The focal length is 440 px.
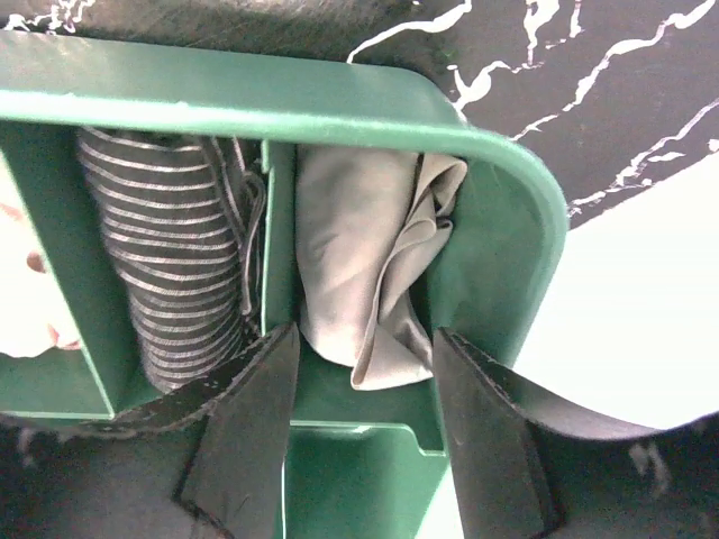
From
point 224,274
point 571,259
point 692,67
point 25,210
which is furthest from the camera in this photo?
point 571,259

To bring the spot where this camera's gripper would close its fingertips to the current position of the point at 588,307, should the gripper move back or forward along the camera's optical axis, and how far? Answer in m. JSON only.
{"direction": "forward", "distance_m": 0.078}

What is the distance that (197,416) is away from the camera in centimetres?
6.8

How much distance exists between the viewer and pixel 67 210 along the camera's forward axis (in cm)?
12.0

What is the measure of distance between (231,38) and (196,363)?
109mm

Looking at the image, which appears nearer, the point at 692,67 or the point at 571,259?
the point at 692,67

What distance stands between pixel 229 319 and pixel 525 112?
0.130 m

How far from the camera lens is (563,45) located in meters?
0.148

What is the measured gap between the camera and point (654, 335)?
0.242 m

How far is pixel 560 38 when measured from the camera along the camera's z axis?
14.7 cm

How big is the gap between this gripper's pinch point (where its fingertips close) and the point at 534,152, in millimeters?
99

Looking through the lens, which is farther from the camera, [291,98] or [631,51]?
[631,51]

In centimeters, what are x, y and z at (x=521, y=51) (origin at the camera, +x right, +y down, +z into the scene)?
(5.4, -7.6, 14.9)

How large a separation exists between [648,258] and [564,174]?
0.236 feet

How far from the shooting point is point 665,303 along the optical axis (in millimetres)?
226

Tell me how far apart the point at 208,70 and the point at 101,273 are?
0.246ft

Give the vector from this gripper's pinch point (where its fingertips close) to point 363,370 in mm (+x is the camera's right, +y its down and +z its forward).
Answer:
(2, 14, 6)

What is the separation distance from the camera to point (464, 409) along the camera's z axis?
0.311ft

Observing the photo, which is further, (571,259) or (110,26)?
(571,259)

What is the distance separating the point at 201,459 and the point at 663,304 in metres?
0.243

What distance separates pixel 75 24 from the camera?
14.0 cm

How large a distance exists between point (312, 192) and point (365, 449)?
0.639 ft

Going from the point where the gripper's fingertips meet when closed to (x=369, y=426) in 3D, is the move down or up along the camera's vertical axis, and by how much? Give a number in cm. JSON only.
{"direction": "down", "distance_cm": 3.7}

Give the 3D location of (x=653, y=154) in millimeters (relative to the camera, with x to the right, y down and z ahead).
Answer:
(116, -48, 175)

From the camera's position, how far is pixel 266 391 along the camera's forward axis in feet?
0.337

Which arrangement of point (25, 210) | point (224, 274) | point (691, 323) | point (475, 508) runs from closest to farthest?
point (475, 508) → point (25, 210) → point (224, 274) → point (691, 323)

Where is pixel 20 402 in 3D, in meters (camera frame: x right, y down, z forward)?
(-0.121, 0.045, 0.154)
